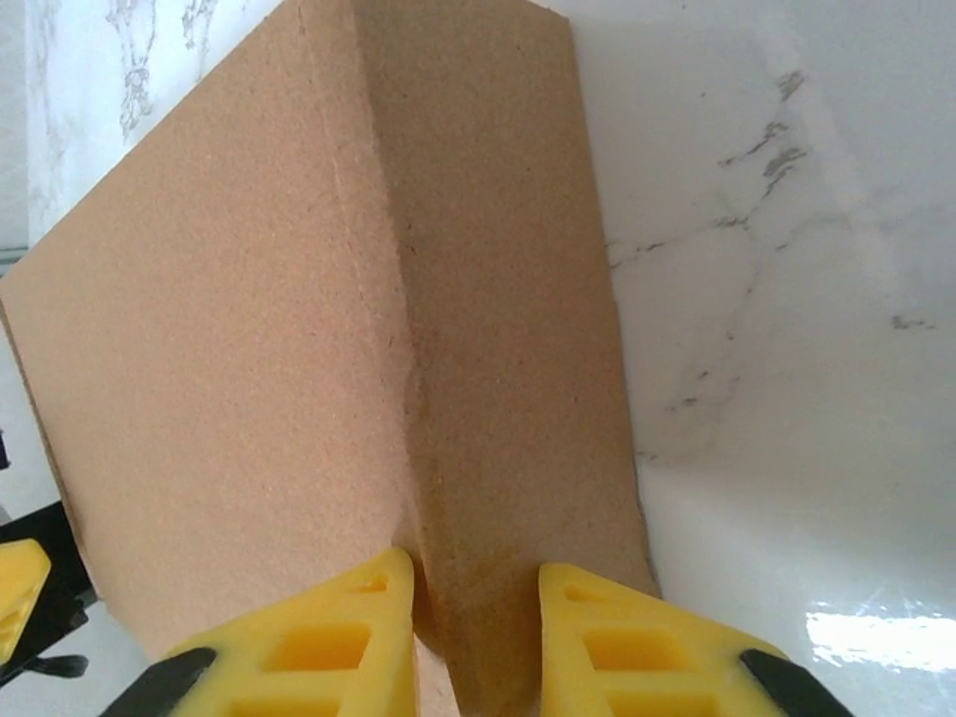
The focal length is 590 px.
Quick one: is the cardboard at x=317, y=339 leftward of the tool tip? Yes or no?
Yes.
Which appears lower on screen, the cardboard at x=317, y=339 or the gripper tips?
The gripper tips.
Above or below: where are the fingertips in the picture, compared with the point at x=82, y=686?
Above.
